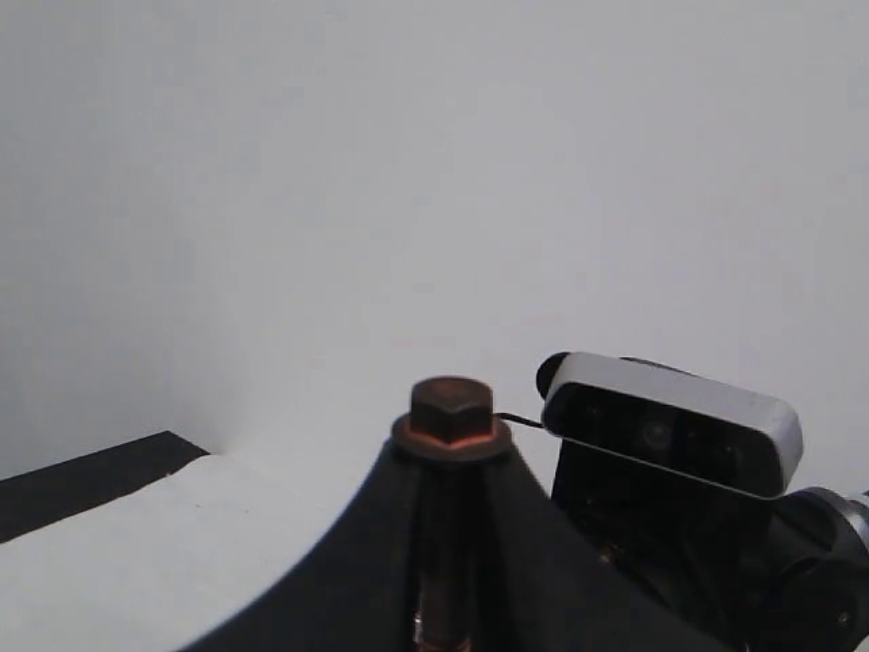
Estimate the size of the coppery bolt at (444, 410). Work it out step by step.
Physical size ≈ 1.3 cm
Endpoints: (410, 410), (492, 410)
Size in pixels = 492 - 410 = 82 px
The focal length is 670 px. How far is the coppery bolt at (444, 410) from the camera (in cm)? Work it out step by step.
Distance from the camera = focal length * physical size / size in pixels = 670 * 1.3 / 82 = 10.6 cm
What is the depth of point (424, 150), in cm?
70.7
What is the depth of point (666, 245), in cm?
64.2
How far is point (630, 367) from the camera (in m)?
0.210
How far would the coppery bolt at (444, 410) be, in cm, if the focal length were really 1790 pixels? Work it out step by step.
Distance from the camera = focal length * physical size / size in pixels = 1790 * 1.3 / 82 = 28.4 cm
